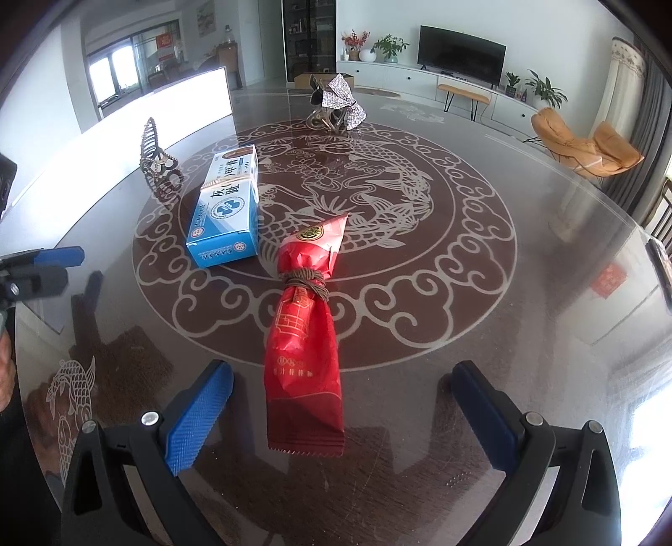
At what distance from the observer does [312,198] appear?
0.630 ft

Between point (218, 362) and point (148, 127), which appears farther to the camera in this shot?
point (148, 127)

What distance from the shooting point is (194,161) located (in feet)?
0.835

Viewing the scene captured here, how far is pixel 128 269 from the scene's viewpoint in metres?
0.154

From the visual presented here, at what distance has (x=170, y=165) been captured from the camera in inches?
9.61

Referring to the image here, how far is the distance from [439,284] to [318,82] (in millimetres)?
263

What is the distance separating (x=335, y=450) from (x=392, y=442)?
0.123 ft

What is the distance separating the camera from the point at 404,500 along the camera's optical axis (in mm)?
80

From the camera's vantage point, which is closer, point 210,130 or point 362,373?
point 362,373

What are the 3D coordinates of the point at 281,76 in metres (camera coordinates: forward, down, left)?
(3.186, -3.575, 0.995)

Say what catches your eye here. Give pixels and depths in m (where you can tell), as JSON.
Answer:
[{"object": "red packet", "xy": [304, 336], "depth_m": 0.099}, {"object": "tied string", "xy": [304, 282]}, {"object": "orange chair", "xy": [584, 145]}, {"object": "television", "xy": [462, 55]}, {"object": "white cabinet", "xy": [420, 82], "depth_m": 1.913}]

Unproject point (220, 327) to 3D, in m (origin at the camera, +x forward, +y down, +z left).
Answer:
(0.128, 0.021, 0.065)

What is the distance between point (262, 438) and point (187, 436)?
0.040 metres

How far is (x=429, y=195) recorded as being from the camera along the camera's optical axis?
19.6 centimetres

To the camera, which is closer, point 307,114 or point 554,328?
point 554,328

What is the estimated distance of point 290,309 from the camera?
10.3cm

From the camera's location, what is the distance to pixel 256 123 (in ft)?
1.045

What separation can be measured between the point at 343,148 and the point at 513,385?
26.0 centimetres
